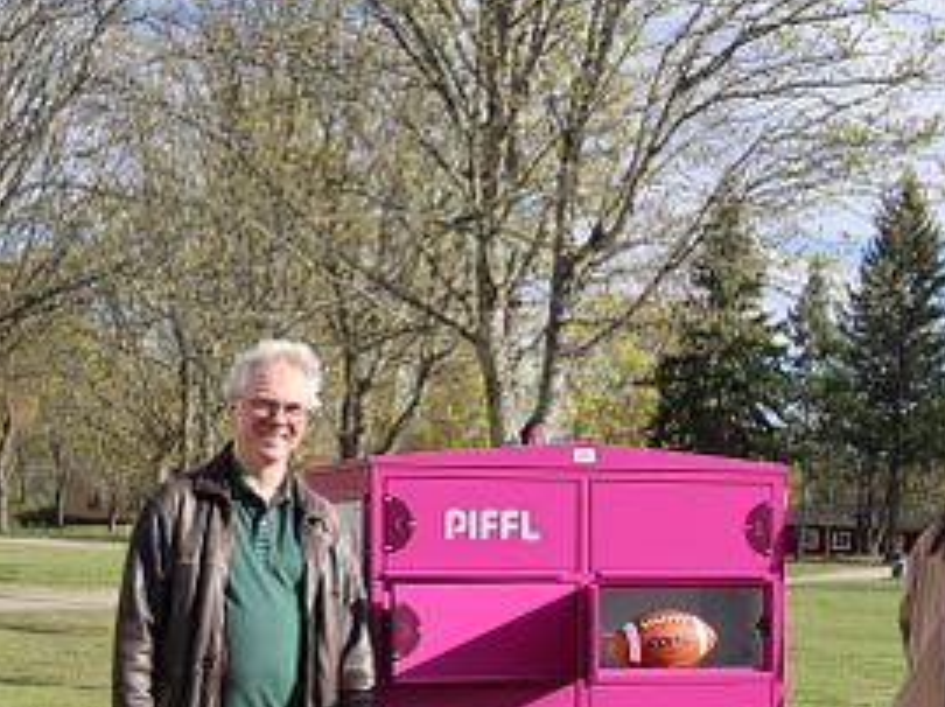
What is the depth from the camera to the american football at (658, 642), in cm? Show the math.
Edge pixels: (610, 638), (717, 638)
True size parallel to the image plane ≈ 29.8 cm
Size in pixels = 717 − 610 = 107 px
Focal length ≈ 1810 px
Distance = focal length × true size ÷ size in pixels = 1810 × 29.8 ÷ 107 = 504.1 cm
